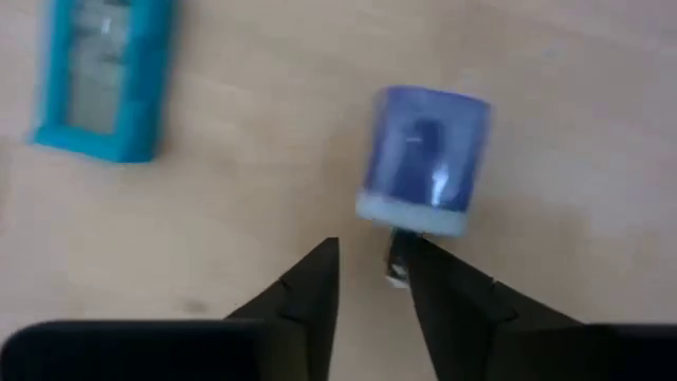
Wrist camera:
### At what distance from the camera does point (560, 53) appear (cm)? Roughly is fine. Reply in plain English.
The z-distance from the camera to point (560, 53) is 10 cm.

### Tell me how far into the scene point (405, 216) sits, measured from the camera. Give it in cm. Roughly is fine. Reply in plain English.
The depth of point (405, 216) is 9 cm.

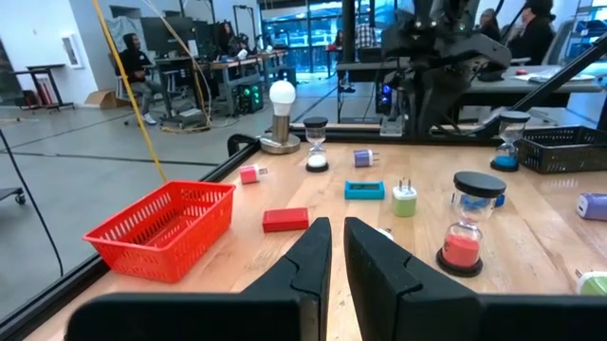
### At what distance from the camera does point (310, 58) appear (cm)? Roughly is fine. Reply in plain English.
The z-distance from the camera to point (310, 58) is 426 cm.

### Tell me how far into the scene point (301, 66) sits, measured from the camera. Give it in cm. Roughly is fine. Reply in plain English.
The depth of point (301, 66) is 435 cm.

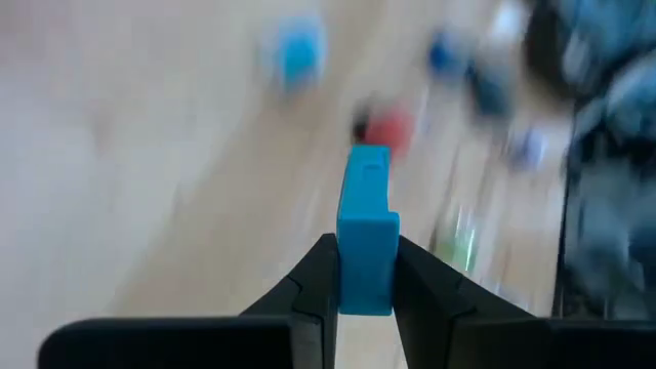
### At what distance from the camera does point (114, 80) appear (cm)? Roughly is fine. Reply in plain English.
The z-distance from the camera to point (114, 80) is 16 cm.

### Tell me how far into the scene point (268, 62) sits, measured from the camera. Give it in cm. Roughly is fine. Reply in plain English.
The depth of point (268, 62) is 22 cm.

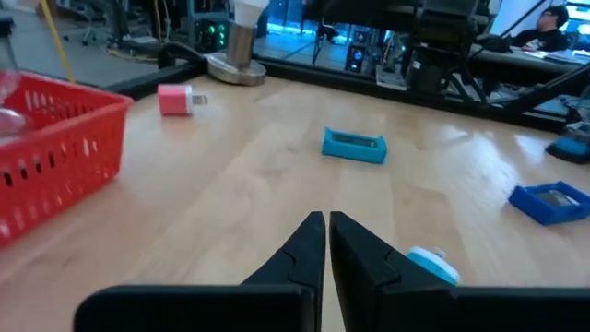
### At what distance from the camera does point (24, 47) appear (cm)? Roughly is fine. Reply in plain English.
The z-distance from the camera to point (24, 47) is 326 cm.

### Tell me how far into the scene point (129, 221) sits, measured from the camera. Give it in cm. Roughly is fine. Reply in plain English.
The depth of point (129, 221) is 18 cm.

